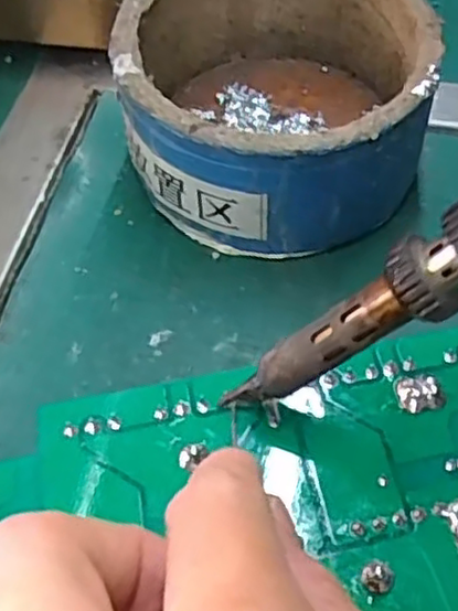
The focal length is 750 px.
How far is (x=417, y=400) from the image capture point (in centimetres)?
19.5

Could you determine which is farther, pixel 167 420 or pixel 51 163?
pixel 51 163

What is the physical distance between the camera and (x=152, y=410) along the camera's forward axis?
197mm

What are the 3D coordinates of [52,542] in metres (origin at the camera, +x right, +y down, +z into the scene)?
(-0.026, 0.035, 0.118)

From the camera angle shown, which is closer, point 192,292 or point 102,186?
point 192,292

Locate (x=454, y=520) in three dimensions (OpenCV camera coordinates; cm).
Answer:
(5.3, 5.0, 17.6)

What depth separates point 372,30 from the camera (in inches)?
12.31

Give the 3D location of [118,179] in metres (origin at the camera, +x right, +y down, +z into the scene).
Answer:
(-0.047, -0.054, 0.321)

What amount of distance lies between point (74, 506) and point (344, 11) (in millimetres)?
238

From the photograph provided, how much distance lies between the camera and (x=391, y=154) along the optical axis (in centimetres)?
26.2

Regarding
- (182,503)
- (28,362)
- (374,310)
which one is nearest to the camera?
(182,503)

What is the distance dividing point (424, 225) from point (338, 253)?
0.141ft

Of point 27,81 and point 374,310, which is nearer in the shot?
point 374,310

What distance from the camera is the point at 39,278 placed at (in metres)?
0.29

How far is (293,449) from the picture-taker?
7.53 inches

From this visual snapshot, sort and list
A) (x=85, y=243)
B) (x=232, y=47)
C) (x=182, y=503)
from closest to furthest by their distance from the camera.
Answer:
(x=182, y=503)
(x=85, y=243)
(x=232, y=47)

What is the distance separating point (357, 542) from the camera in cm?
17.6

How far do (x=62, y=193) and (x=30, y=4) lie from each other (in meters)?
0.09

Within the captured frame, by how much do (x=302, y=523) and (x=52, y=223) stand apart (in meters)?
0.17

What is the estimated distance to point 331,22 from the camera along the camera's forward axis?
327 millimetres

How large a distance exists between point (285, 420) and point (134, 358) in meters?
0.09

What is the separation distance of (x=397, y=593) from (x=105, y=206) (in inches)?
7.81

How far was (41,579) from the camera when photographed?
0.363 feet
